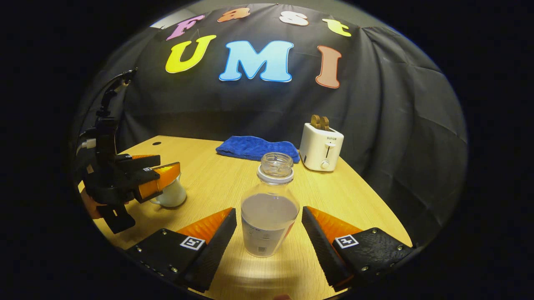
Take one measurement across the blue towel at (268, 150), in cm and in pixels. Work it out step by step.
Real size ≈ 31.1 cm
Opposite edges: (222, 143), (298, 155)
Apparent size = √((298 − 222)² + (155 − 143)²) = 77 px
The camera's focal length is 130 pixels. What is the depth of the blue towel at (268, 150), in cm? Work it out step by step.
Depth = focal length × real size / apparent size = 130 × 31.1 / 77 = 52.5 cm
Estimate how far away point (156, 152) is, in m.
0.445
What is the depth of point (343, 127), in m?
0.586
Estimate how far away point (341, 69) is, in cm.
47.2
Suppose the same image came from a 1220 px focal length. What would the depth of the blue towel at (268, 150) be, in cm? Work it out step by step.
Depth = focal length × real size / apparent size = 1220 × 31.1 / 77 = 492.8 cm
